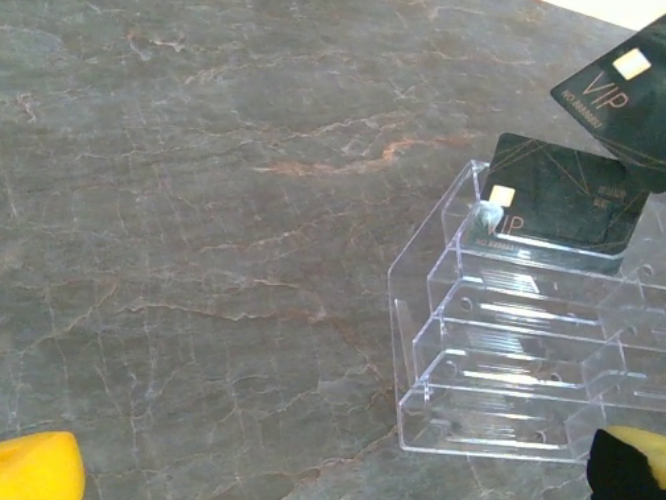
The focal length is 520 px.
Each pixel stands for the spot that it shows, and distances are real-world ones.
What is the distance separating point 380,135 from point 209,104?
0.393 ft

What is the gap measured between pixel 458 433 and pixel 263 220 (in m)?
0.16

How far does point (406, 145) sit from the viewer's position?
14.71 inches

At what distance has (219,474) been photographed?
0.722ft

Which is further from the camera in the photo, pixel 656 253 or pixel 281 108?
pixel 281 108

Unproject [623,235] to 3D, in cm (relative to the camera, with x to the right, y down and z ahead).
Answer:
(13.8, -0.7, 24.8)

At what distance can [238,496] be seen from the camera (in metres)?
0.22

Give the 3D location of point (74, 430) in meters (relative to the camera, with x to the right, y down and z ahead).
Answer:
(-0.108, 0.076, 0.212)

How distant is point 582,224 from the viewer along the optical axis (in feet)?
0.80

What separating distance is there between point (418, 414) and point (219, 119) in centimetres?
21.6

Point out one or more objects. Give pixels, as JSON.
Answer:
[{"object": "clear tray", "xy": [529, 384]}]

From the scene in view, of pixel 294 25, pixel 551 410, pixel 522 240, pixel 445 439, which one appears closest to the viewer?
pixel 522 240

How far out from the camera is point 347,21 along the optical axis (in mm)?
437

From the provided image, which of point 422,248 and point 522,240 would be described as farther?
point 422,248

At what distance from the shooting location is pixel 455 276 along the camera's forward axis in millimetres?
231

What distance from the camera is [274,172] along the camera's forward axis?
0.32 metres

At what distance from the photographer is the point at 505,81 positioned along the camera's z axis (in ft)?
1.51

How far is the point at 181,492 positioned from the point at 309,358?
0.09 meters
